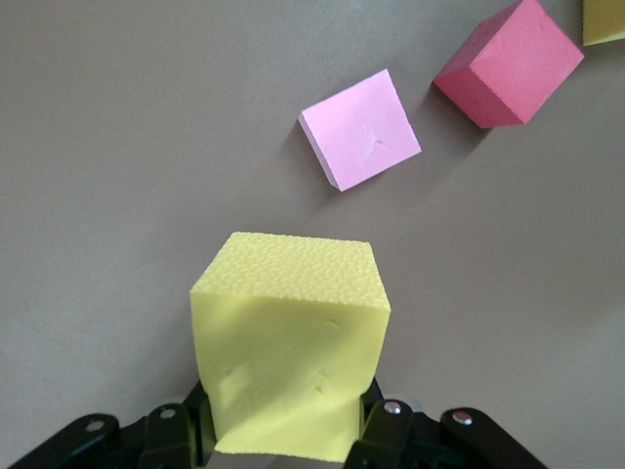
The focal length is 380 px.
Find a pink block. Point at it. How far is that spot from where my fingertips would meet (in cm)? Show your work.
Where the fingertips would meet: pixel (290, 373), depth ≈ 16.4 cm
Pink block: pixel (358, 132), depth ≈ 25.4 cm
Forward = object depth − fingertip depth = 25.4 − 16.4 = 9.0 cm
Right of the fingertips ≈ 4.0 cm
Down from the fingertips ≈ -12.9 cm
Total distance = √(forward² + right² + down²) = √(9.0² + 4.0² + (-12.9)²) = 16.2 cm
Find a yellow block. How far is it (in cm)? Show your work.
Position in the image: (291, 310)
Edges: (194, 339), (378, 353)
Span in the image = √((378 − 194)² + (353 − 339)²) = 185 px
Actual span ≈ 5.8 cm
Depth = focal length × actual span ÷ span in the image = 380 × 5.8 ÷ 185 = 11.9 cm
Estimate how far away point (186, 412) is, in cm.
11.5
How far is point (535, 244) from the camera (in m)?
0.350
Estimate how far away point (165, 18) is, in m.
0.276
